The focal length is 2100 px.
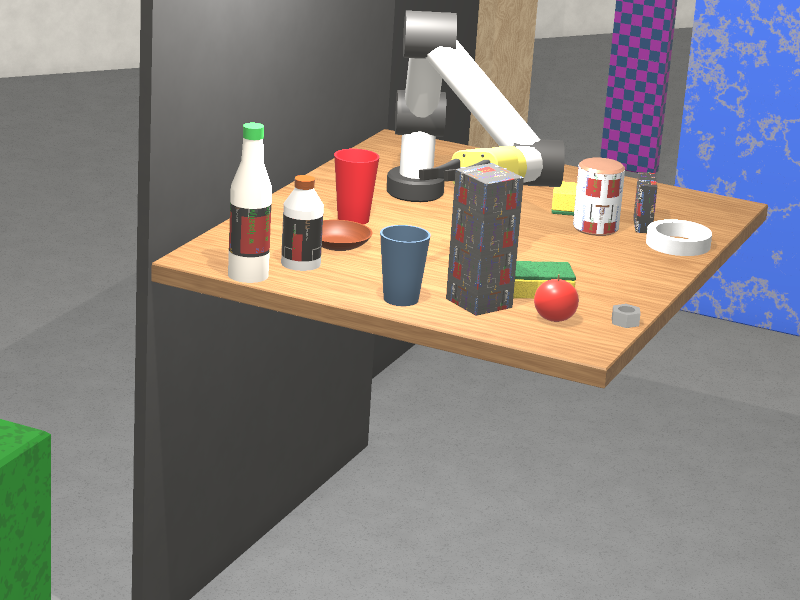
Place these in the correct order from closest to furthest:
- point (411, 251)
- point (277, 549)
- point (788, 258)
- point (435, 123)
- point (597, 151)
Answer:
point (411, 251)
point (435, 123)
point (277, 549)
point (788, 258)
point (597, 151)

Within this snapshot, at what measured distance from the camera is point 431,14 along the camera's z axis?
3268 mm

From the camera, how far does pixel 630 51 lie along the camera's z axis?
565.0cm

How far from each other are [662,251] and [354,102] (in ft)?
2.21

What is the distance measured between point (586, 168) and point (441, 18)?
1.087ft

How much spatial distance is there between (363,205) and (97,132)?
2615mm

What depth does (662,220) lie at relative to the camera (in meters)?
3.37

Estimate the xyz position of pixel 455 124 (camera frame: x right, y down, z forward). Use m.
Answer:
(0.118, -0.375, 4.484)

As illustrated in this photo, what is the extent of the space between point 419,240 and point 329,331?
2.533 feet

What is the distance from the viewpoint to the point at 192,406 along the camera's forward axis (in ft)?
10.98

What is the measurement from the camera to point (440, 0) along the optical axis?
4264mm

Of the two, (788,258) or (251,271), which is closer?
(251,271)

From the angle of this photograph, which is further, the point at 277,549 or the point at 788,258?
the point at 788,258

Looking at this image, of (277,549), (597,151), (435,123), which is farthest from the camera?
(597,151)

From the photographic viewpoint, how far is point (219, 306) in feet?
11.03

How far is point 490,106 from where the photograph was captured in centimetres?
325.7

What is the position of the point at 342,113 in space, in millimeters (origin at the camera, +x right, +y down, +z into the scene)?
(-100, -323, 3638)

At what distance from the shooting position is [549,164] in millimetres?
3248

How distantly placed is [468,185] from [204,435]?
2.341ft

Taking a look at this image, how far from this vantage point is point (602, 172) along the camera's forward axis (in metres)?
3.31

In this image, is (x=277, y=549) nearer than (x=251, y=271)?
No

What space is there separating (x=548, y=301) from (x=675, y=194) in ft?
2.22

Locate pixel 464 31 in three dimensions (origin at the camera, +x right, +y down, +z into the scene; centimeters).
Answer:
(13.6, -56.5, 442.0)
